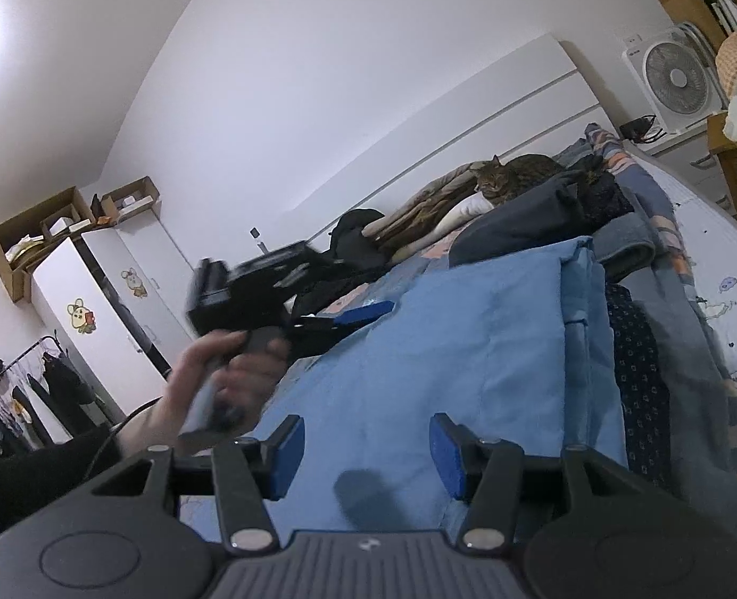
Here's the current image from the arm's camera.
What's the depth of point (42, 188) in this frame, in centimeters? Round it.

Looks like 225 centimeters.

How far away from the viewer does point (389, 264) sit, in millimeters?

Around 1480 millimeters.

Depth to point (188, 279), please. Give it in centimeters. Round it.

Looks like 272 centimeters.

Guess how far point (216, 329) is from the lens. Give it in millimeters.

I'd say 367 millimeters.

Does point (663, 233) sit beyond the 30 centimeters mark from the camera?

Yes

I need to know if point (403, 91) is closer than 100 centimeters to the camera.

No

